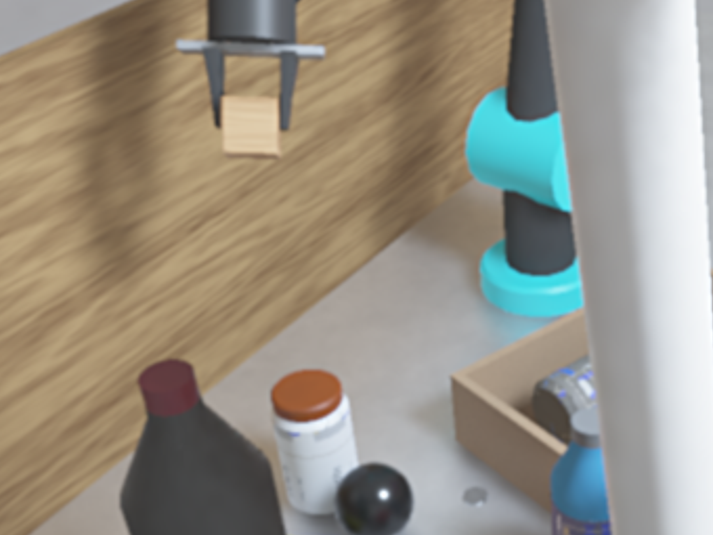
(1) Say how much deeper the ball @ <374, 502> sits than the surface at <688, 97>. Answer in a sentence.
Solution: It's 0.420 meters farther away.
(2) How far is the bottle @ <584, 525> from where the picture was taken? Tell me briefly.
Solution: 0.756 meters, roughly.
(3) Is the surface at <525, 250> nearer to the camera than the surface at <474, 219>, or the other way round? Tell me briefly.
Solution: The surface at <525, 250>, it seems.
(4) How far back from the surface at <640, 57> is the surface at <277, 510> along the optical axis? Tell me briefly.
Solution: Close to 0.214 meters.
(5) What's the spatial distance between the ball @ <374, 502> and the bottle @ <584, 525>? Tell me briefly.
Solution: ~0.183 meters
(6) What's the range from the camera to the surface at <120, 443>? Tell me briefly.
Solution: 1.123 meters or so.
